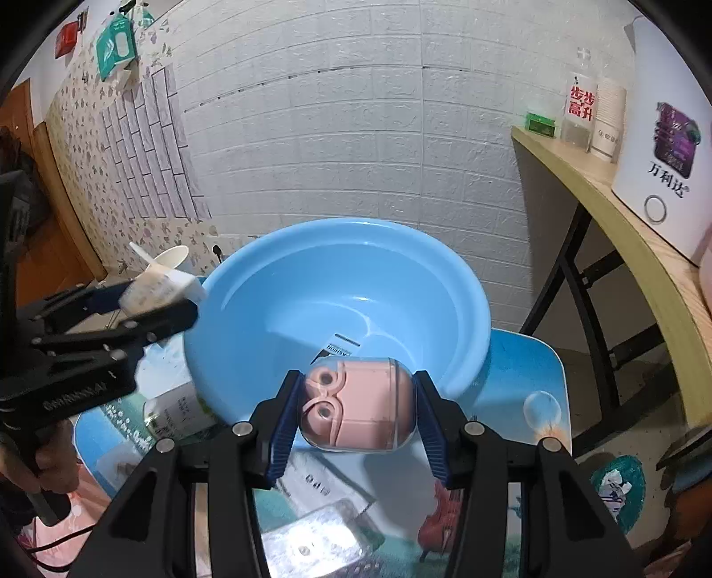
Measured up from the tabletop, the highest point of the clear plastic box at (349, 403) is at 0.148 m.
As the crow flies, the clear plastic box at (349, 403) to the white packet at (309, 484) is 0.136 m.
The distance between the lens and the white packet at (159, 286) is 0.138 m.
